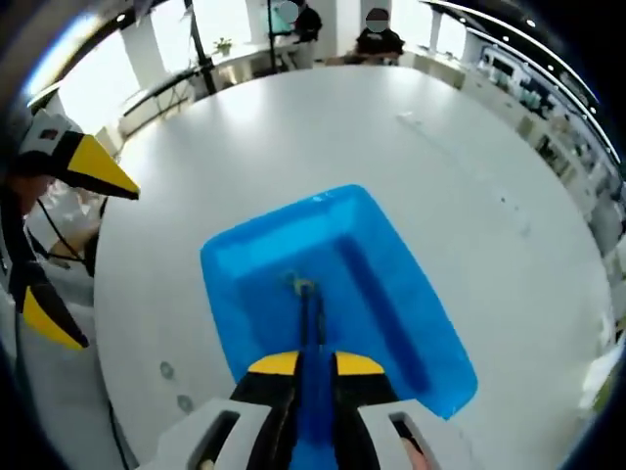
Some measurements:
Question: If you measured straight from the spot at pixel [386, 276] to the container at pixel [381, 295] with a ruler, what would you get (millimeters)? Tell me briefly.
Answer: Roughly 19mm.

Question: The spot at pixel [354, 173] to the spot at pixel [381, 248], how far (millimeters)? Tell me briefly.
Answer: Somewhere around 125mm.

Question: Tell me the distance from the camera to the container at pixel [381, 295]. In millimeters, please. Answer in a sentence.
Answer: It's roughly 155mm from the lens.

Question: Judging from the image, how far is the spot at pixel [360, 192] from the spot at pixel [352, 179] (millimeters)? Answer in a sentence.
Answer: It comes to 90mm.

